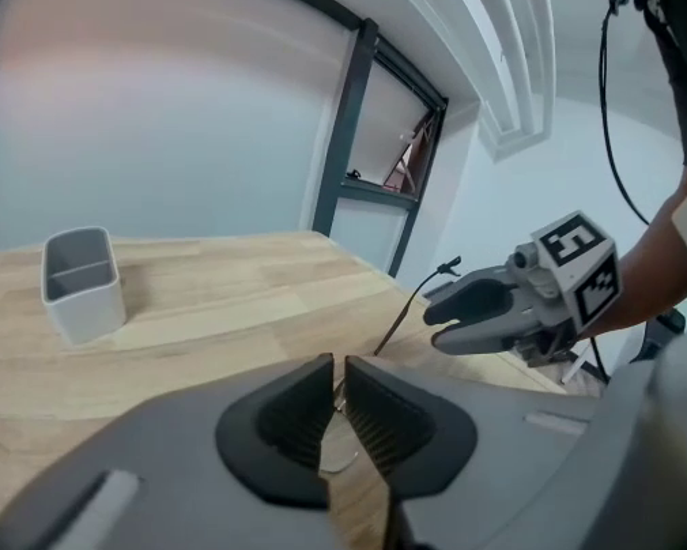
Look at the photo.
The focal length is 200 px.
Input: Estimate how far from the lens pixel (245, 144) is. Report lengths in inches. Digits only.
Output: 27.6
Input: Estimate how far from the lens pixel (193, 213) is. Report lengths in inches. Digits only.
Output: 27.8
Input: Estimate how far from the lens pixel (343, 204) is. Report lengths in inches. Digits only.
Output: 46.3
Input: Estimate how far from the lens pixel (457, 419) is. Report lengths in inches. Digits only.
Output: 1.9
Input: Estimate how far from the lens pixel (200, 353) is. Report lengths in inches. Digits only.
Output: 7.5
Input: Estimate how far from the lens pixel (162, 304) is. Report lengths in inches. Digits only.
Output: 8.9
